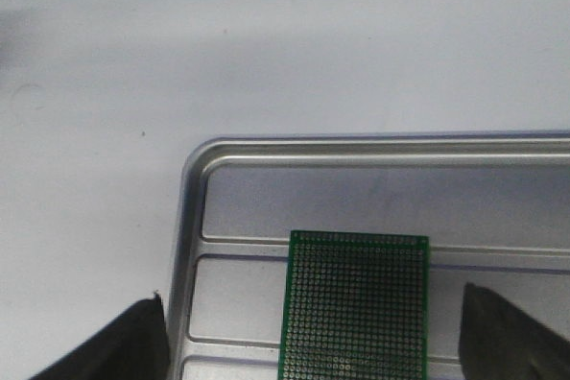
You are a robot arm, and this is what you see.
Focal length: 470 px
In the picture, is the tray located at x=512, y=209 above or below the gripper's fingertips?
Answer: above
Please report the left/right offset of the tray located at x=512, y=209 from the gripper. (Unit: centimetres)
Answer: right: 8.5
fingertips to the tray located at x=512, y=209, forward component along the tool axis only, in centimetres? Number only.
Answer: 9.0
